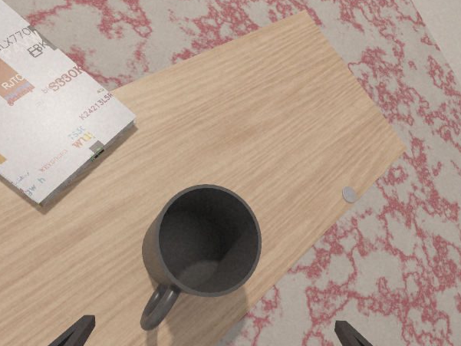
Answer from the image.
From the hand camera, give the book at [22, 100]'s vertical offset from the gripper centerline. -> Up by 11.3 cm.
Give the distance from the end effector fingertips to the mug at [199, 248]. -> 17.0 cm.
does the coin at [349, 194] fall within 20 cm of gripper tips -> No.
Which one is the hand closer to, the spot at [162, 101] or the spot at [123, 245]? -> The spot at [123, 245].
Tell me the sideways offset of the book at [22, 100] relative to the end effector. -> Left by 18.3 cm.
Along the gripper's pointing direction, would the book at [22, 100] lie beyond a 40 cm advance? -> No.
